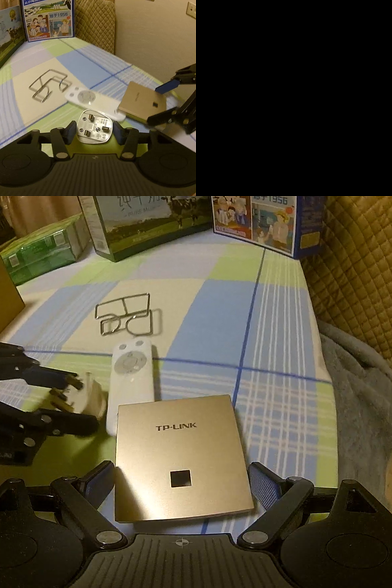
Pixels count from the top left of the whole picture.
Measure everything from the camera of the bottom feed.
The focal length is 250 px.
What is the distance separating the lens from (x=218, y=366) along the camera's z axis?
238 mm

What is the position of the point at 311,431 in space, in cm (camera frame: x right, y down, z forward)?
(9.5, 3.1, 18.6)

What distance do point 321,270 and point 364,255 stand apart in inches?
4.72

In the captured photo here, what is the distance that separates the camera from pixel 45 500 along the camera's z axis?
0.074 m

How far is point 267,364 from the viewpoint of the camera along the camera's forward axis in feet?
0.770

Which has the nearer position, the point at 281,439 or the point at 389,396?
the point at 281,439

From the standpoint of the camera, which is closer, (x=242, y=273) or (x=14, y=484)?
(x=14, y=484)

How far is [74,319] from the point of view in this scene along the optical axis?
0.325 metres

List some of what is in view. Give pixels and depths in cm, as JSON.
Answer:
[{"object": "checked cloth", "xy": [215, 315], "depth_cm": 28.9}, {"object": "green milk carton box", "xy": [142, 214], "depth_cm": 40.4}, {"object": "white remote", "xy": [133, 375], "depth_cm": 22.3}, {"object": "gold TP-LINK panel", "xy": [179, 458], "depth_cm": 14.2}, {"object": "quilted cushion", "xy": [375, 269], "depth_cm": 40.8}, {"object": "grey blanket", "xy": [359, 381], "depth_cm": 47.5}]

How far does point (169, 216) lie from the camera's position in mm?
439

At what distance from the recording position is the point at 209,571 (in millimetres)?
45

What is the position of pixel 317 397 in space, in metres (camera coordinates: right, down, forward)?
(0.109, 0.004, 0.206)

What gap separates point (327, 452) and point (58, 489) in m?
0.182

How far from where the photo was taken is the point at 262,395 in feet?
0.698

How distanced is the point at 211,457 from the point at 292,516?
0.260 ft

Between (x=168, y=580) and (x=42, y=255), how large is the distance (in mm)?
652

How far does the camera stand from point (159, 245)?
471 millimetres

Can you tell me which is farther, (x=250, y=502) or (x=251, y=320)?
(x=251, y=320)
